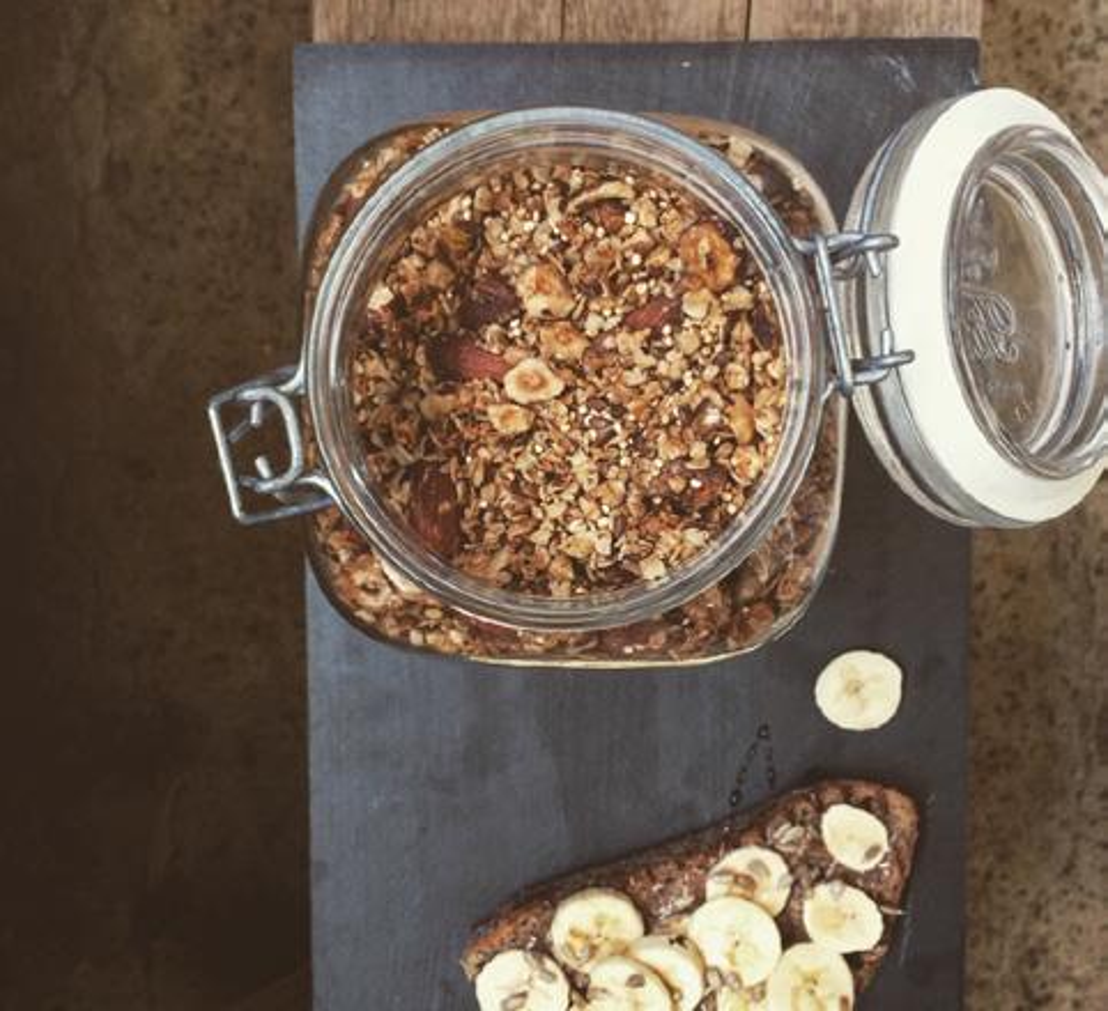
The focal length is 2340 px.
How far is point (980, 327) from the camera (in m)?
0.574
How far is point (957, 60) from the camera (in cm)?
62.8
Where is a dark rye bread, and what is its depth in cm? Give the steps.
Location: (697, 853)
Edges: (476, 927), (918, 835)
Size in the image = √((918 − 476)² + (927 − 835)²) = 451 px
Physical size ≈ 12.5 cm
Distance = focal length × physical size ÷ size in the image = 2340 × 12.5 ÷ 451 = 64.9 cm
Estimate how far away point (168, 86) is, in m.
0.795
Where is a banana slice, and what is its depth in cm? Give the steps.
Location: (594, 927)
Edges: (550, 945), (635, 908)
Size in the image = √((635 − 550)² + (945 − 908)²) = 93 px
Physical size ≈ 2.6 cm
Distance = focal length × physical size ÷ size in the image = 2340 × 2.6 ÷ 93 = 65.4 cm
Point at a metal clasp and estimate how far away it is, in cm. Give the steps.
Location: (847, 267)
Edges: (840, 233), (865, 384)
Size in the image = √((865 − 840)² + (384 − 233)²) = 153 px
Physical size ≈ 3.5 cm
Distance = focal length × physical size ÷ size in the image = 2340 × 3.5 ÷ 153 = 53.5 cm
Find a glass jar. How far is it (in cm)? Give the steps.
Location: (810, 341)
Edges: (231, 479), (1099, 279)
Size in the image = √((1099 − 231)² + (479 − 279)²) = 891 px
Physical size ≈ 21.3 cm
Distance = focal length × physical size ÷ size in the image = 2340 × 21.3 ÷ 891 = 55.9 cm
